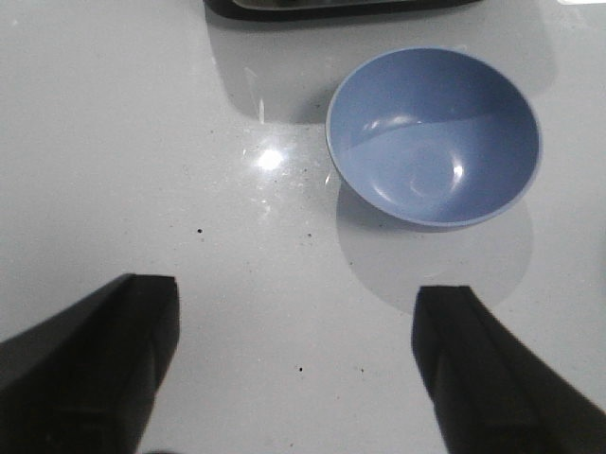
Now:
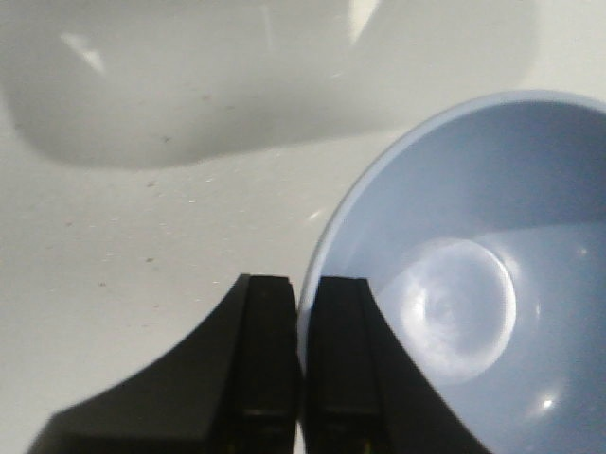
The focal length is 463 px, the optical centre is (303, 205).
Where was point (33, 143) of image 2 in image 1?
[250, 100]
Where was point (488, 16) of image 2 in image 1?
[544, 46]
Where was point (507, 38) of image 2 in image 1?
[559, 59]
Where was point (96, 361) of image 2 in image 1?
[273, 225]
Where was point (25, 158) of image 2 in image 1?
[244, 108]
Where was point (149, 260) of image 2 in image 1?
[312, 169]
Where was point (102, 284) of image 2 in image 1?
[282, 180]
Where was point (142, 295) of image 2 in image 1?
[306, 189]
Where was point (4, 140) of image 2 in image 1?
[233, 98]
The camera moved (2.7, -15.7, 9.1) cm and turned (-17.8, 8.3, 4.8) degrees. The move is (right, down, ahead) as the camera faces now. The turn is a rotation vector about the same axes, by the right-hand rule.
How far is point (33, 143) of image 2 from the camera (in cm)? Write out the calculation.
Same point in image 1: (250, 100)
Lens distortion: small
Without the rotation = (250, 100) rotated by (17.8, -8.3, -4.8) degrees = (151, -66)
Parallax in y = -66 - 143 = -209 px
Pixels from centre = -66 - 205 = -271 px
Depth = (focal length × move down - pixels from centre × move ahead) / parallax = (463 × (-15.7) - (-271) × 9.1) / (-209) = (-7269.1 - (-2466.1)) / (-209) = -4803 / (-209) = 23.0 cm
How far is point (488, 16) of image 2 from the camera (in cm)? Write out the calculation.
Same point in image 1: (544, 46)
Lens distortion: small
Without the rotation = (544, 46) rotated by (17.8, -8.3, -4.8) degrees = (476, -143)
Parallax in y = -143 - 16 = -159 px
Pixels from centre = -143 - 205 = -348 px
Depth = (focal length × move down - pixels from centre × move ahead) / parallax = (463 × (-15.7) - (-348) × 9.1) / (-159) = (-7269.1 - (-3166.8)) / (-159) = -4102.3 / (-159) = 25.8 cm
